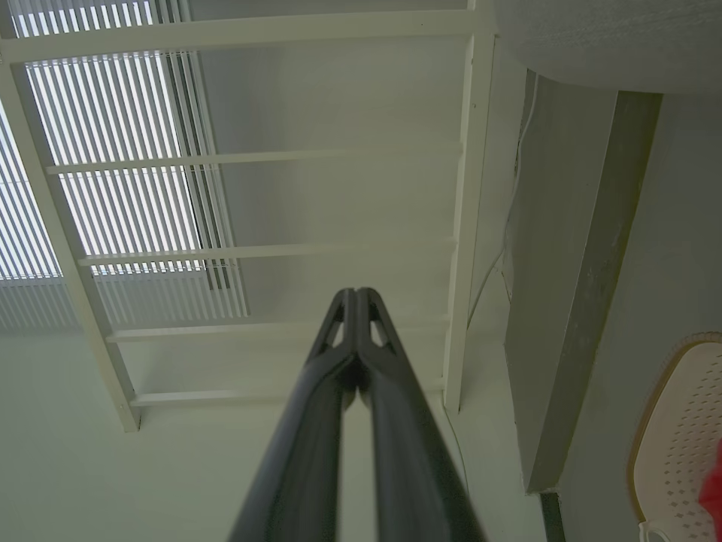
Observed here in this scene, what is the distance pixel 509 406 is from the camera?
962 mm

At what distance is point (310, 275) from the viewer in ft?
3.439

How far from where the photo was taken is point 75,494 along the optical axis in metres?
0.862

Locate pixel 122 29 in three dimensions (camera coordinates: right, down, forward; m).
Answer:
(-0.411, -0.418, 0.590)

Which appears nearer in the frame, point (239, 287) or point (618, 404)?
point (618, 404)

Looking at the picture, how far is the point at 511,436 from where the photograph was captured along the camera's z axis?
937 mm

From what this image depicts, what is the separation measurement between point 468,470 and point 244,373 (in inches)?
24.42

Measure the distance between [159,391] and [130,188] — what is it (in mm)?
534

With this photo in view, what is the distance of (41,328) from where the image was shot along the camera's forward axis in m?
1.077

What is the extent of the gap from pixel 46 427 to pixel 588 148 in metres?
1.434

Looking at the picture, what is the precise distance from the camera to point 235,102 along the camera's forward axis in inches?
34.49

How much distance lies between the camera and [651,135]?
0.556 m

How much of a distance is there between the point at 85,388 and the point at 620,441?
4.254ft

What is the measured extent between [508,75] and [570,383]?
694mm

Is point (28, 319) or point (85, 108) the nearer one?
point (85, 108)

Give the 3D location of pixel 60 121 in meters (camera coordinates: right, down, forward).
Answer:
(-0.669, -0.333, 0.757)

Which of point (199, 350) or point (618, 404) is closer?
point (618, 404)

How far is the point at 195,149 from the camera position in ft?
2.648

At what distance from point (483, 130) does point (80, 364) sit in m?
1.223

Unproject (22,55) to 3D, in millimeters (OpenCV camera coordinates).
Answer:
(-607, -388, 593)

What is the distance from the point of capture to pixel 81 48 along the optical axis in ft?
1.961
